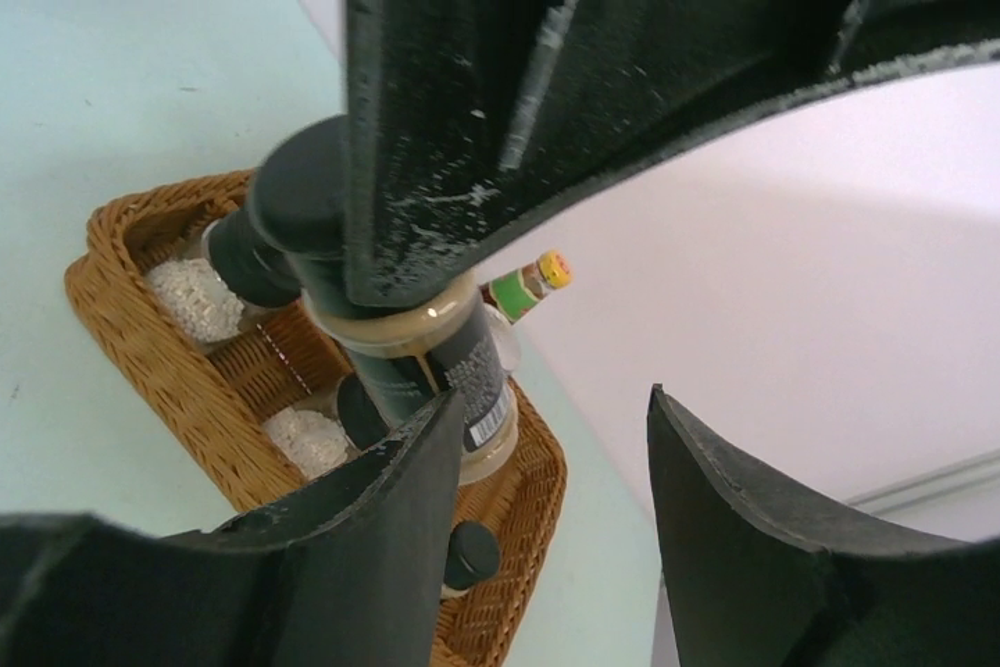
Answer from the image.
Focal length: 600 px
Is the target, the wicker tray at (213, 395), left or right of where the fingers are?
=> left
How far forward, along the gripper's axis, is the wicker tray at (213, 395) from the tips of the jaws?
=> 10.8 cm
